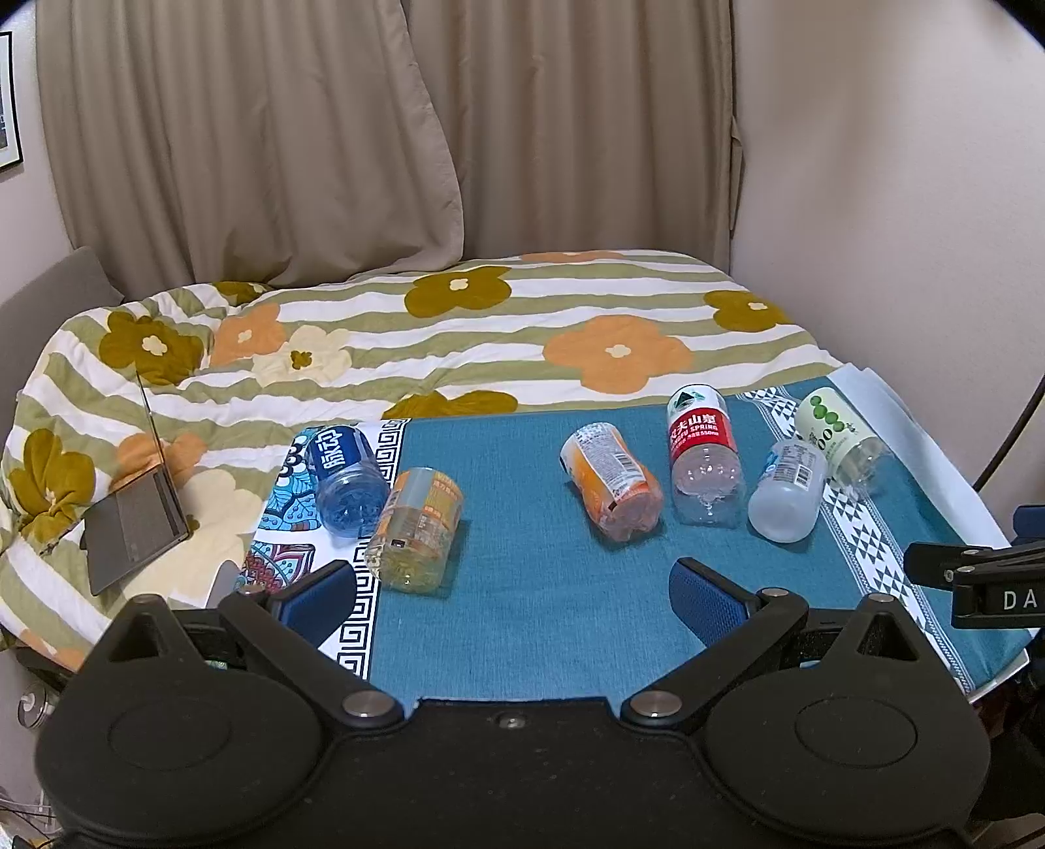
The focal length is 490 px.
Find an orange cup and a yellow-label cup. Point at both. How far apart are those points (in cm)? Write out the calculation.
Orange cup: at (610, 483), depth ≈ 35.1 cm
Yellow-label cup: at (414, 538), depth ≈ 32.4 cm
Gap in the image plane ≈ 14.3 cm
Depth gap = 35.1 − 32.4 = 2.7 cm
Total distance = √(gap in the image plane² + depth gap²) = √(14.3² + 2.7²) = 14.6 cm
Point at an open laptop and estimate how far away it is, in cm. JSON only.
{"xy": [140, 510], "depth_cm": 66.6}
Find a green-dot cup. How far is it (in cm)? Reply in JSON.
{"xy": [842, 433], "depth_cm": 37.5}
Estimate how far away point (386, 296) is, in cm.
114.5
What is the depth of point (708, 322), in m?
0.993
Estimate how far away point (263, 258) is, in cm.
135.3
